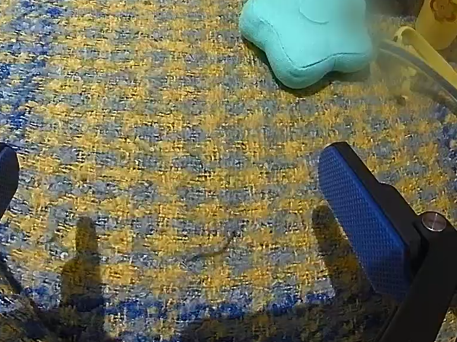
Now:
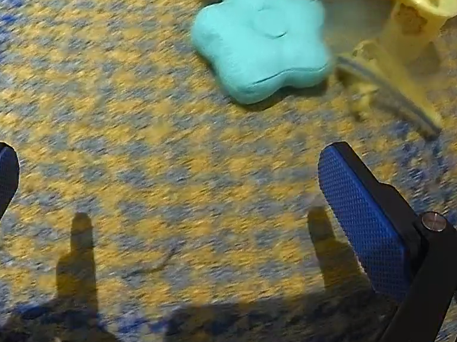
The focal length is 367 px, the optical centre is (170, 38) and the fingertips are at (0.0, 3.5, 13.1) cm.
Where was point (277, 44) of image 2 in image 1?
[323, 31]
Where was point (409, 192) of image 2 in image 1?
[450, 172]
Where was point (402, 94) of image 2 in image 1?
[440, 78]
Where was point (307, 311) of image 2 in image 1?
[358, 290]
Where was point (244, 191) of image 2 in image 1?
[298, 173]
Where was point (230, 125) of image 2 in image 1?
[281, 110]
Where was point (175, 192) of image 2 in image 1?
[232, 176]
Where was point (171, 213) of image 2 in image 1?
[229, 197]
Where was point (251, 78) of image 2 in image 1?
[301, 62]
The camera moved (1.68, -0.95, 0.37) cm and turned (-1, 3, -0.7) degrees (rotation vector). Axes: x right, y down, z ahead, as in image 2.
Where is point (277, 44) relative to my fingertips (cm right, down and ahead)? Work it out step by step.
In image 1: (323, 31)
Lens distortion: too large to triangulate
Depth by eye ≈ 18.7 cm
Right of the camera = (x − centre x) × depth / focal length = (277 − 170) × 18.7 / 367 = 5.5 cm
Down from the camera = (y − centre y) × depth / focal length = (44 − 38) × 18.7 / 367 = 0.3 cm
From the fingertips = (right, down, depth) − fingertips = (5.5, 0.3, 18.7) − (0.0, 3.5, 13.1) = (5.5, -3.2, 5.6) cm
Between the fingers? no
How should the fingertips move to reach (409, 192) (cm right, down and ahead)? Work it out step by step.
In image 1: (450, 172)
Lens distortion: too large to triangulate
Depth by eye ≈ 14.6 cm
Right of the camera ≈ 12.3 cm
Down from the camera ≈ 7.9 cm
From the fingertips = (right, down, depth) − fingertips = (12.3, 7.9, 14.6) − (0.0, 3.5, 13.1) = (12.3, 4.4, 1.5) cm
Between the fingers? no
